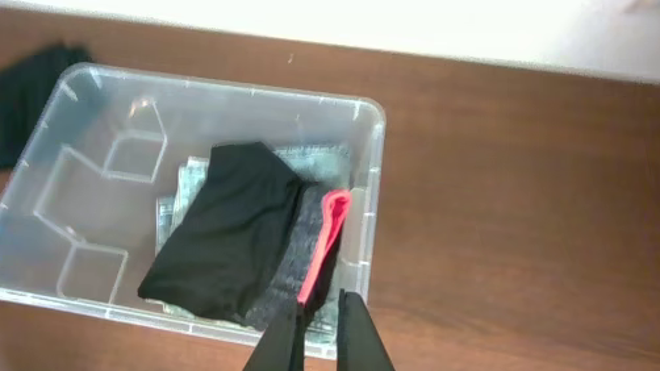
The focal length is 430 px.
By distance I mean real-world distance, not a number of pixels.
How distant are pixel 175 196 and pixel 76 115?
0.523ft

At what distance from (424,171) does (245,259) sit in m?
0.290

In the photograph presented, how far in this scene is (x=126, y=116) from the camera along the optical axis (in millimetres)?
575

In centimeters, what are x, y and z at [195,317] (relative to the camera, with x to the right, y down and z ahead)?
(-13.7, 13.4, 43.0)

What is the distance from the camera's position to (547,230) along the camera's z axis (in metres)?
0.585

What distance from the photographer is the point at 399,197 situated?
59.4 centimetres

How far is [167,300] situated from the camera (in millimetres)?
432

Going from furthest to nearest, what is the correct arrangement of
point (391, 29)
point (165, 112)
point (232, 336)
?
point (391, 29)
point (165, 112)
point (232, 336)

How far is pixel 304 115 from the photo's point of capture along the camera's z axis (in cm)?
52.2

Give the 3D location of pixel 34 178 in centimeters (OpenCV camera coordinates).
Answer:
(-33.2, -0.8, 45.8)

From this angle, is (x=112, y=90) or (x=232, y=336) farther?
(x=112, y=90)

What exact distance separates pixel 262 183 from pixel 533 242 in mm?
361

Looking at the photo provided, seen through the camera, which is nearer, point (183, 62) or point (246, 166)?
point (246, 166)

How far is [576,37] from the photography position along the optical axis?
63.3cm

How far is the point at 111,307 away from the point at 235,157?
0.226m

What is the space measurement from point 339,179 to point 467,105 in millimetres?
260

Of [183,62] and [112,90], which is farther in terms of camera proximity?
[183,62]

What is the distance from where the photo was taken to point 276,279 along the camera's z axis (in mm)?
456

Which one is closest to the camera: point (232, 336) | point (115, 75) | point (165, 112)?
point (232, 336)

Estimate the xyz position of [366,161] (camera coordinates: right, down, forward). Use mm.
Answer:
(40, -28, 484)

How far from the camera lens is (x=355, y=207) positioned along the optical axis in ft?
1.549

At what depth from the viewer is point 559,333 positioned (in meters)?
0.532

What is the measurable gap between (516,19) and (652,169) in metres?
0.288
